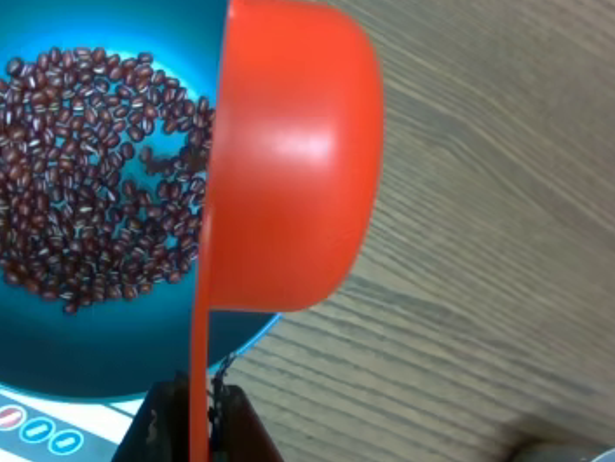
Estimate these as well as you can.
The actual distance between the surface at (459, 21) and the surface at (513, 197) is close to 4.3 inches.
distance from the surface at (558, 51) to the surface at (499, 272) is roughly 5.6 inches
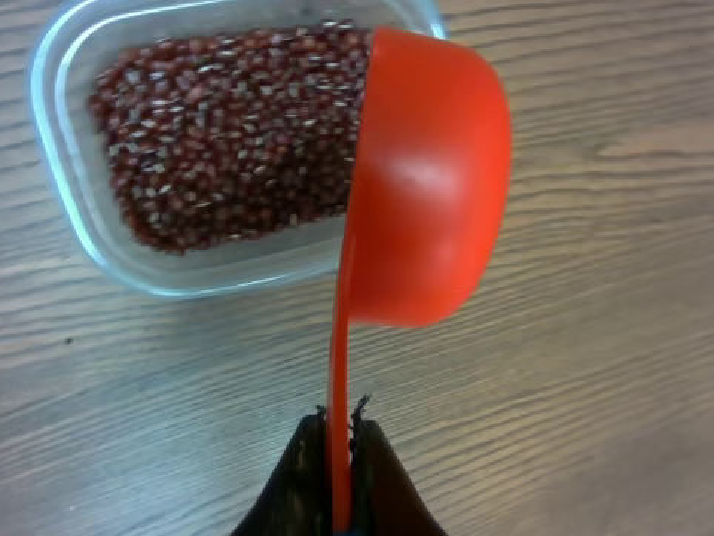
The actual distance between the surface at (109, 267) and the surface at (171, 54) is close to 3.8 inches.
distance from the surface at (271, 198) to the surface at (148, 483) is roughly 7.2 inches
